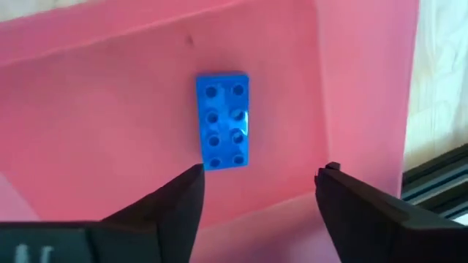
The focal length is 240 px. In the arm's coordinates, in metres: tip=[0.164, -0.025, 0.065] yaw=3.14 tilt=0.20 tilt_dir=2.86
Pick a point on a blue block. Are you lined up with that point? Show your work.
Blue block: pixel (222, 120)
Going straight down, the gripper lands at: (234, 126)
Error right in the image ~ -0.008 m
Error up in the image ~ 0.005 m
Image right, in the arm's axes = (cos(yaw), sin(yaw)) = (cos(3.14), sin(3.14)) = (-1.000, 0.002)
Image up, in the arm's axes = (-sin(yaw), cos(yaw)) = (-0.002, -1.000)
Move = error right * image right + error up * image up = -0.008 * (-1.000, 0.002) + 0.005 * (-0.002, -1.000) = (0.008, -0.005) m
New position = tip + move = (0.164, -0.025) + (0.008, -0.005) = (0.172, -0.030) m
Distance to move = sqrt(0.008**2 + (-0.005)**2) = 0.009 m
Lined up (within 0.02 m)? 0.009 < 0.02, so yes
